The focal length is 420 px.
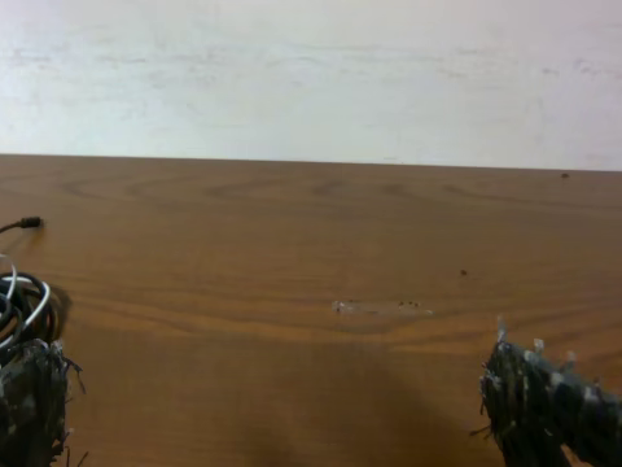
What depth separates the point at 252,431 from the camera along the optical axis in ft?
0.840

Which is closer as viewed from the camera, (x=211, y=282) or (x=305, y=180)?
(x=211, y=282)

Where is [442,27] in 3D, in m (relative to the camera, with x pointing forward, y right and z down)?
(0.510, 0.154, -0.242)

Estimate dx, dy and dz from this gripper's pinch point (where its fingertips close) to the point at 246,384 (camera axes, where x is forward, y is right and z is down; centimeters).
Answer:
(19.0, -3.4, 6.9)

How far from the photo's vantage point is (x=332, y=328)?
335 mm

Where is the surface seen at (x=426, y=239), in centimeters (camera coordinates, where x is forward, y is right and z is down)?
(44.9, 11.8, 0.6)

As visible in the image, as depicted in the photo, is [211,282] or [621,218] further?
[621,218]

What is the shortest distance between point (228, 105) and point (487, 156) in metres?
0.355

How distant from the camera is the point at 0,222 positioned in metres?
0.438

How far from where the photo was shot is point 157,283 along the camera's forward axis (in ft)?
1.203

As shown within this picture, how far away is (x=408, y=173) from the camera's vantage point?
583 millimetres

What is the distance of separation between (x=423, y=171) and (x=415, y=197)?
7.8cm

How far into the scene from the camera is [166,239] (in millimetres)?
426

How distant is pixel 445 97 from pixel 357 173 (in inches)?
5.63

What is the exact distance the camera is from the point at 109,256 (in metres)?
0.396

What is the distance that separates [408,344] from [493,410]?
0.243 metres

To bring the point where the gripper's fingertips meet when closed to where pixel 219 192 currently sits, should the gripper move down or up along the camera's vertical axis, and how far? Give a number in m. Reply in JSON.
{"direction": "up", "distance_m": 0.086}

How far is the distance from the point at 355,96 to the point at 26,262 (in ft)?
1.399

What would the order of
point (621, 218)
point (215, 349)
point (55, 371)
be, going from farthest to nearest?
point (621, 218)
point (215, 349)
point (55, 371)

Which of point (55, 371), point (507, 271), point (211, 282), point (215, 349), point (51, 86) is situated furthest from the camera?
point (51, 86)

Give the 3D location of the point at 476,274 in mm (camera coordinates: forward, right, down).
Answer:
(404, 151, 37)

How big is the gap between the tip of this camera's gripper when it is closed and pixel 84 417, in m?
0.223

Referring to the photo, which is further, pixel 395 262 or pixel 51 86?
pixel 51 86

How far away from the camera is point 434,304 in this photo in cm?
36.6

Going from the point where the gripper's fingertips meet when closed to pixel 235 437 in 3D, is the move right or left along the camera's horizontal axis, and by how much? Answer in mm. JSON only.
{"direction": "left", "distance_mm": 36}

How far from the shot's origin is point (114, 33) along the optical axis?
0.510 metres

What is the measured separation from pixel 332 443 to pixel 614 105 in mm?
549
